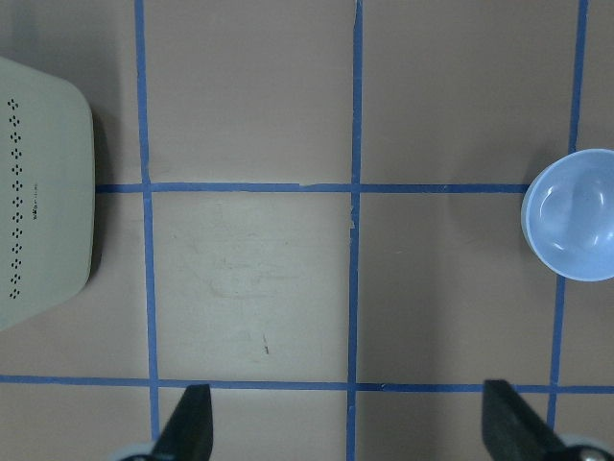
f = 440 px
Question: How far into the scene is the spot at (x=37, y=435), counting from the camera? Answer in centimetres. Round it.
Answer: It's about 56 centimetres away.

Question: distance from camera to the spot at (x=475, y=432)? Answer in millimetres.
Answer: The spot at (x=475, y=432) sits about 541 millimetres away.

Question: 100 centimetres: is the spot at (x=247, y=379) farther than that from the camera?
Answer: no

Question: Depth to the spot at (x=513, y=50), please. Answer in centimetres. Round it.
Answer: The spot at (x=513, y=50) sits about 49 centimetres away.

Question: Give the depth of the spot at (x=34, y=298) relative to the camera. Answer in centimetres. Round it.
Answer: Close to 42 centimetres.

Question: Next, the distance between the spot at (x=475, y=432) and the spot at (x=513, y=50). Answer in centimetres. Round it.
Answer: About 45 centimetres.

